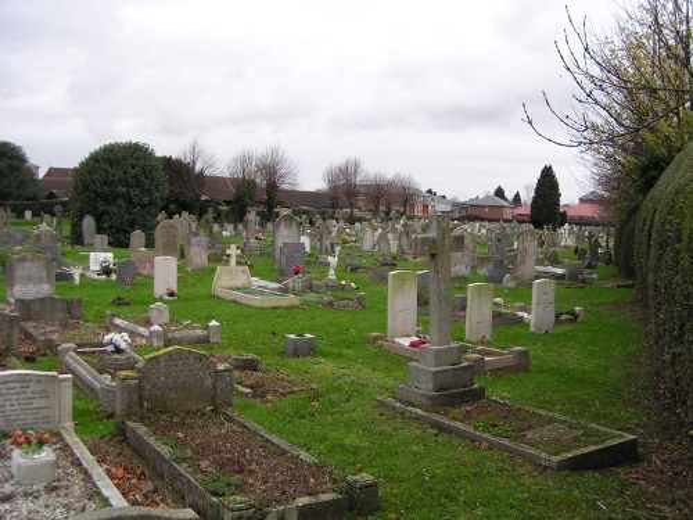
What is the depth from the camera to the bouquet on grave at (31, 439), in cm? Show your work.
Edge pixels: (11, 439), (52, 439)
Physical size across the view: about 39.1 cm
Size in the image = 52 - 11 = 41 px
Focal length: about 680 px
Depth = focal length * physical size / size in the image = 680 * 39.1 / 41 = 648.5 cm
